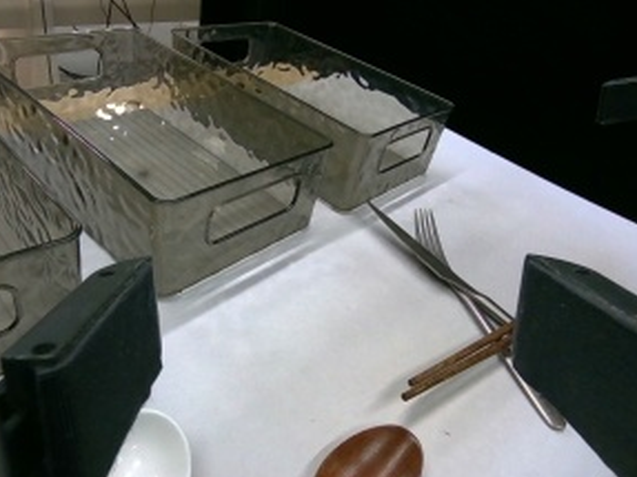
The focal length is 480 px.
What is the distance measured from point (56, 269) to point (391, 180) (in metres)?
0.314

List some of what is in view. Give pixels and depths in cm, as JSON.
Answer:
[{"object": "wooden spoon", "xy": [367, 471], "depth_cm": 22.3}]

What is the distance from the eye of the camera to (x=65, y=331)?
6.6 cm

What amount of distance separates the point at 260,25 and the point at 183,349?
1.388 feet

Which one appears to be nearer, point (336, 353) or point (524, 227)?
point (336, 353)

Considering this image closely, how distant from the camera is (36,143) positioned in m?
0.333

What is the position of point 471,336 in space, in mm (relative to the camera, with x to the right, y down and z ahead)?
(107, 69, 341)

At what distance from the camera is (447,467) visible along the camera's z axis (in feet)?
0.841

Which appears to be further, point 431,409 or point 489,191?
point 489,191

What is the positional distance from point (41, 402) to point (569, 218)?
1.793 feet

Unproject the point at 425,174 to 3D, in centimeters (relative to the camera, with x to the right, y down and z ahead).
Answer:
(11.3, -6.8, 52.1)

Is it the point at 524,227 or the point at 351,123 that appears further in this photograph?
the point at 351,123

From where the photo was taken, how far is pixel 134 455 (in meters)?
0.218

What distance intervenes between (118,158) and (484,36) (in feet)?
2.242

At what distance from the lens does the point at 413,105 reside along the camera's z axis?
20.17 inches

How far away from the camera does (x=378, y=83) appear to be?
1.729ft

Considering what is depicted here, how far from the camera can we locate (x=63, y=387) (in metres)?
0.060

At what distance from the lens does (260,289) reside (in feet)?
1.082
